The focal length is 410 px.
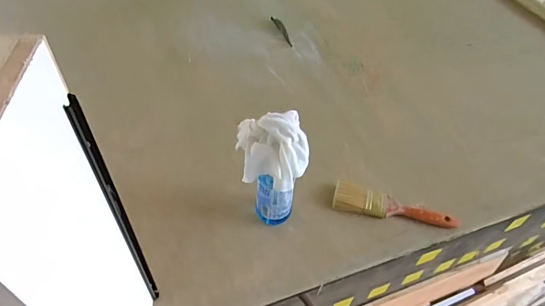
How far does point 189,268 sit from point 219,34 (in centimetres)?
65.3

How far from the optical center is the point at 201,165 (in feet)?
2.555

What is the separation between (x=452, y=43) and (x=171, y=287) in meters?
0.918

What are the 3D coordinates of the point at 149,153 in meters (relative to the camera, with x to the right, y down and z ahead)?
(-0.239, 0.002, 0.785)

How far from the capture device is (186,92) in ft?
2.993

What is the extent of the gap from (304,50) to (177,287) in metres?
0.659

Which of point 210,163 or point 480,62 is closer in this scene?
point 210,163

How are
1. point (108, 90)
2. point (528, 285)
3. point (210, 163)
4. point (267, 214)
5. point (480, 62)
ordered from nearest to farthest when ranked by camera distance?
point (267, 214) < point (210, 163) < point (108, 90) < point (480, 62) < point (528, 285)

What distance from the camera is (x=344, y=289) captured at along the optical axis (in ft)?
3.533

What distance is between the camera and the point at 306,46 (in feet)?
3.397

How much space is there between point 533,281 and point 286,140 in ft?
4.453

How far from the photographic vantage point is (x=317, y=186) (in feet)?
2.462

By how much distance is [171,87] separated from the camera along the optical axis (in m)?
0.919

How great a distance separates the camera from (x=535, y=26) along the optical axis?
1.159 metres

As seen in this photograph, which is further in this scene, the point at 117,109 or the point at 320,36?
the point at 320,36

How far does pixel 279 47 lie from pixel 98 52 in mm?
440

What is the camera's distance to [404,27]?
3.568ft

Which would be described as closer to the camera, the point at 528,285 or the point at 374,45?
the point at 374,45

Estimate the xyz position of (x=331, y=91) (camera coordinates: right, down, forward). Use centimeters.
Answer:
(13.5, -14.1, 93.1)

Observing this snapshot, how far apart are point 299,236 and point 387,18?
69.3cm

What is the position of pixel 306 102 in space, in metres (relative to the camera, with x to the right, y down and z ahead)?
(0.076, -0.113, 0.901)

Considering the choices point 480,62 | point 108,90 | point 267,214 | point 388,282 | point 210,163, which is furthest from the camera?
point 388,282

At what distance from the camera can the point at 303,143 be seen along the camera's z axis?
0.571 metres
